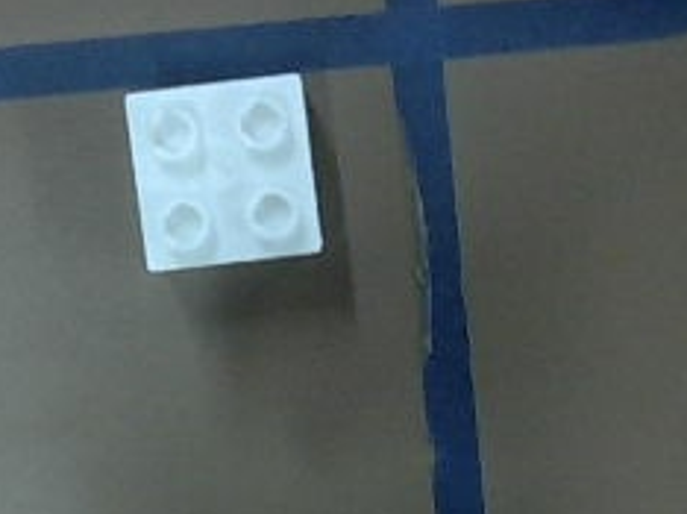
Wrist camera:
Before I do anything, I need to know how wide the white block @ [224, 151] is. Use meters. 0.032
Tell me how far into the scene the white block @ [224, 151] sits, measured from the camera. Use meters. 0.244
